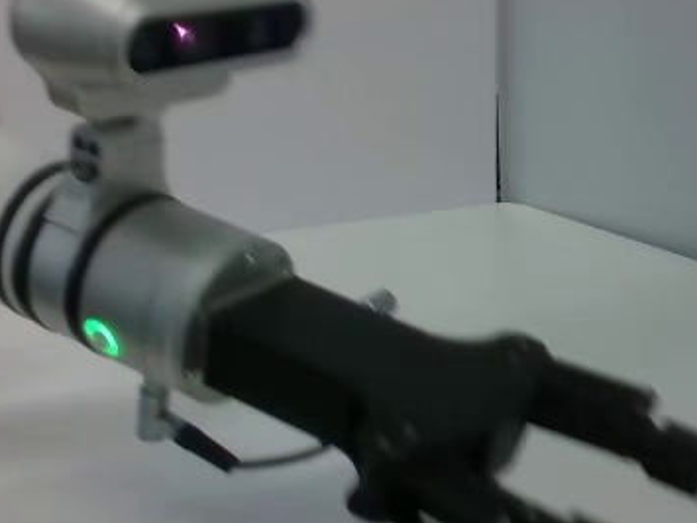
- does point column 456, row 268 sit further than 0.53 meters away from the lens
Return a boolean.
- True
- Camera distance of point column 607, row 203?
- 0.895 meters
- From the camera's point of view, is point column 213, row 392 more than 0.16 meters away? Return a boolean.
- True
- distance from camera to point column 297, row 520?
- 0.454 meters
- Depth estimate for point column 605, row 264, please.
- 0.806 meters
- How far is it from point column 609, row 321 over to point column 297, row 520?
- 0.289 meters
- Estimate the distance between the camera and point column 264, row 402.
- 0.356 meters
- What is the depth value of point column 609, row 321?
- 0.679 meters
